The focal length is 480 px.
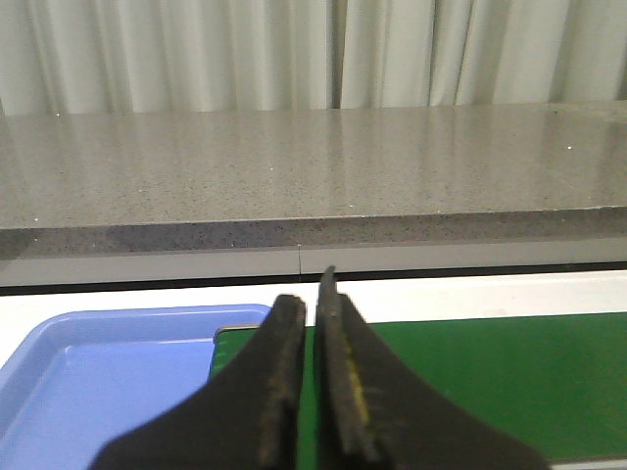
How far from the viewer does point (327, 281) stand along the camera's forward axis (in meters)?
0.141

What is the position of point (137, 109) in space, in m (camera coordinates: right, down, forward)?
(-0.418, -0.246, 1.142)

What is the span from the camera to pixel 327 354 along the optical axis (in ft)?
0.298

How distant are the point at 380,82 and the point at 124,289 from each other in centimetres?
77.4

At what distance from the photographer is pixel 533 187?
668 mm

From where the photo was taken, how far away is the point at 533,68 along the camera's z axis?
1.144 m

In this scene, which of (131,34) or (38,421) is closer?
(38,421)

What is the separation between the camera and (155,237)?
1.963 feet

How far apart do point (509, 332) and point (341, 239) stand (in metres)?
0.241

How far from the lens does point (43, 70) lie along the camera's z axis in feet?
3.705

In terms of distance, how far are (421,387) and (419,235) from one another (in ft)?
1.802

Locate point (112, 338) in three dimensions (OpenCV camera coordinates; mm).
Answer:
(-221, 137, 528)

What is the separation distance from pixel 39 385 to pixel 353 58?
89.7 centimetres

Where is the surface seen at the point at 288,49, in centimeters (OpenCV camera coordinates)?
(-6.0, -37.7, 111.1)

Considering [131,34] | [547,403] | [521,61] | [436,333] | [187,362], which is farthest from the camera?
[521,61]

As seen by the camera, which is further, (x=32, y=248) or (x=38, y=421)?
(x=32, y=248)

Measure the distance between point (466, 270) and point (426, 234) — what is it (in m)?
0.084

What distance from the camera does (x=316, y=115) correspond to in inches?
44.65

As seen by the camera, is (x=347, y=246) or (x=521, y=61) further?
(x=521, y=61)

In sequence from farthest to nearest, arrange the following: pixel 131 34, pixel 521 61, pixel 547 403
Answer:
pixel 521 61 → pixel 131 34 → pixel 547 403

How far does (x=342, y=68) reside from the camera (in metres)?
1.122

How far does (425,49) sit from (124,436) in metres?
1.142

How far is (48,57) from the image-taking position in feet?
3.613
